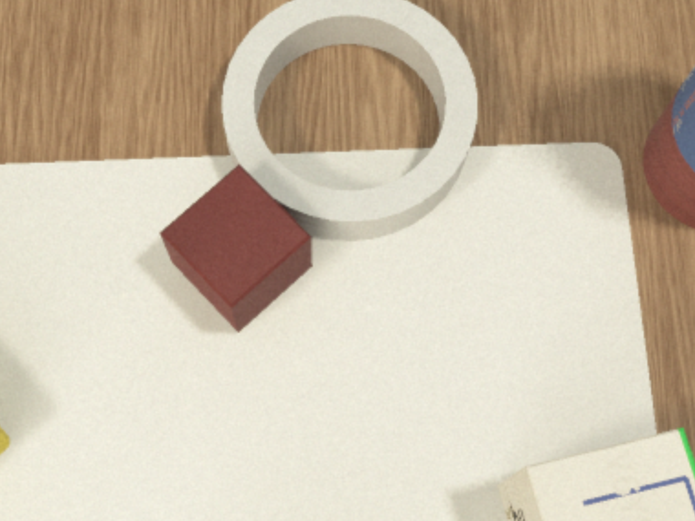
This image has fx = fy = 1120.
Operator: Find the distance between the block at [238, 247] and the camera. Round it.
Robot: 41 cm
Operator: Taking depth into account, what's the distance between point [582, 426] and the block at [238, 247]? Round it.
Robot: 15 cm
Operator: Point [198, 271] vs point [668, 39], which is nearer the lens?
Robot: point [198, 271]
